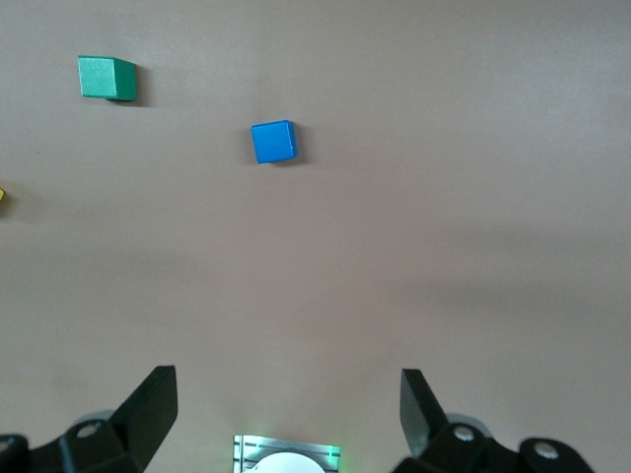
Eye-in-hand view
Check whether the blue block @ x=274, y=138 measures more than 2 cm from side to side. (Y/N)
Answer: Y
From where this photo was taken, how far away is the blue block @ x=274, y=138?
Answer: Approx. 49.8 cm
